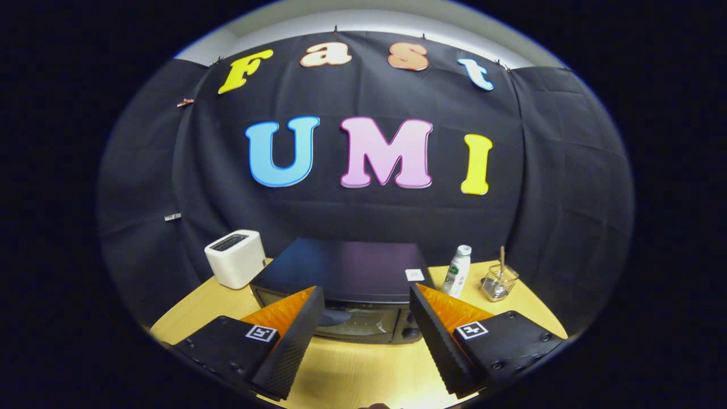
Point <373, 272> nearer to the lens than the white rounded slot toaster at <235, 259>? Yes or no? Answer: yes
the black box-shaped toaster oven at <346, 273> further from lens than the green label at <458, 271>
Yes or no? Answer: no
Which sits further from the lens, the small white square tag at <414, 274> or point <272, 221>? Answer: point <272, 221>
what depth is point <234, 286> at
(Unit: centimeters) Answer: 41.0
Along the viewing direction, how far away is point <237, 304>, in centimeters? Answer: 35.3
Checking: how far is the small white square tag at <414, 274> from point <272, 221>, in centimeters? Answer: 69.1
